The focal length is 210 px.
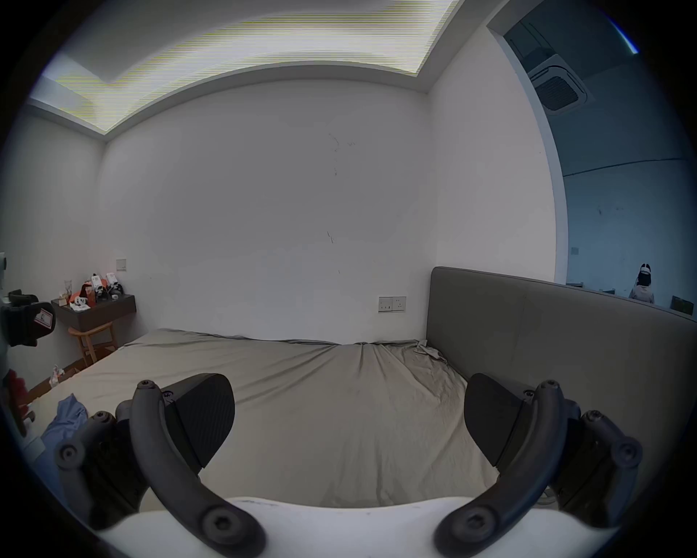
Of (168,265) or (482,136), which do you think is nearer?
(482,136)

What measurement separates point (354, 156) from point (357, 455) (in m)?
1.417

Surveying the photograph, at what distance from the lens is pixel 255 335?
1.204 m

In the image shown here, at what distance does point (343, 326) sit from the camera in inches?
49.30

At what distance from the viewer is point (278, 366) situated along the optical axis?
3.008ft

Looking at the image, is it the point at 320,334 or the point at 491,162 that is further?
the point at 320,334

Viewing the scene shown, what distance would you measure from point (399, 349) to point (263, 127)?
5.398 feet

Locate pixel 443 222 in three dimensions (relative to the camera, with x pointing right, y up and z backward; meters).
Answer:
(0.586, 0.356, -1.162)

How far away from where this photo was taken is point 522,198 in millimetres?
560

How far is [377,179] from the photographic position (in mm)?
1151

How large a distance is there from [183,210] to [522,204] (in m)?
1.828

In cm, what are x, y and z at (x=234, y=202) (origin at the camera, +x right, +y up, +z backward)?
(-69.2, 46.7, -108.1)

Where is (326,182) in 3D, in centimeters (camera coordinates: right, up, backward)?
(-13.1, 57.3, -112.4)

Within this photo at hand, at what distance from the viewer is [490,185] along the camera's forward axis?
732 mm

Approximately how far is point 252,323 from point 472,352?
1.225 meters

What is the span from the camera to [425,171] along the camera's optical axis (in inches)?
45.94

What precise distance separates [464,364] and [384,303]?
0.599 meters

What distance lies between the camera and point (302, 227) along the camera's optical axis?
114.8 centimetres

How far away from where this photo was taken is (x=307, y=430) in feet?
1.777

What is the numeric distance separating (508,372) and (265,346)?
3.975 feet
